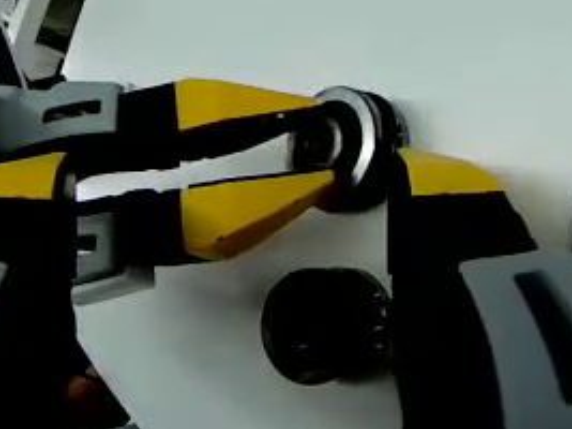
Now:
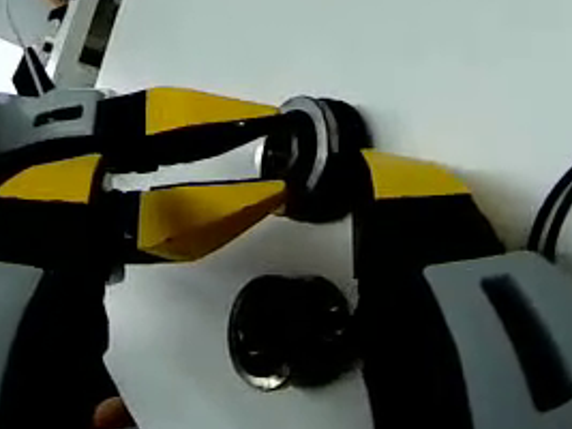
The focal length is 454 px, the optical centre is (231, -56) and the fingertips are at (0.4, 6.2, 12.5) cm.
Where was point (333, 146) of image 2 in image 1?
[379, 135]
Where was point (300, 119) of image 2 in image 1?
[341, 109]
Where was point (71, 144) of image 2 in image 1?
[85, 141]
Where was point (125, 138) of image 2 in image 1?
[151, 134]
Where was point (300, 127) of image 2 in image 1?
[342, 118]
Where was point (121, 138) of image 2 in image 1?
[145, 134]
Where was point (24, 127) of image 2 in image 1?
[32, 123]
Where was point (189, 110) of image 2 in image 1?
[223, 103]
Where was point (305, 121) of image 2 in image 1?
[346, 111]
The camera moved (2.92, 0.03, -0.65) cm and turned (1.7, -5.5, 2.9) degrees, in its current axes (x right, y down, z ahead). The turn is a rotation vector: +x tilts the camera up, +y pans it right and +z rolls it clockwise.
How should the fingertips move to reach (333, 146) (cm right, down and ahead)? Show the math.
Same point in image 1: (379, 135)
Lens distortion: too large to triangulate
Depth by eye ≈ 12.3 cm
Right of the camera ≈ 3.0 cm
Down from the camera ≈ 6.0 cm
Offset = (right, down, depth) − fingertips = (3.0, 6.0, 12.3) − (0.4, 6.2, 12.5) = (2.6, -0.2, -0.2) cm
Would the fingertips close on that exact spot? maybe
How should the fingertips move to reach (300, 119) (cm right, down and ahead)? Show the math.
Same point in image 1: (341, 109)
Lens distortion: significant, but it mostly cancels in the depth
With the camera's turn undone = (341, 109) rotated by (-1.7, 5.5, -2.9) degrees = (399, 122)
Disparity in x = 399 − 300 = 99 px
Pixels from centre = 399 − 231 = 168 px
Depth = (focal length × move right − pixels from centre × move ahead) ÷ disparity = (454 × 2.92 − 168 × (-0.65)) ÷ 99 = (1325.68 − (-109.2)) ÷ 99 = 1434.88 ÷ 99 = 14.5 cm
Right of the camera ≈ 2.4 cm
Down from the camera ≈ 5.9 cm
Offset = (right, down, depth) − fingertips = (2.4, 5.9, 14.5) − (0.4, 6.2, 12.5) = (2.0, -0.3, 2.0) cm
Would the fingertips close on that exact spot? no
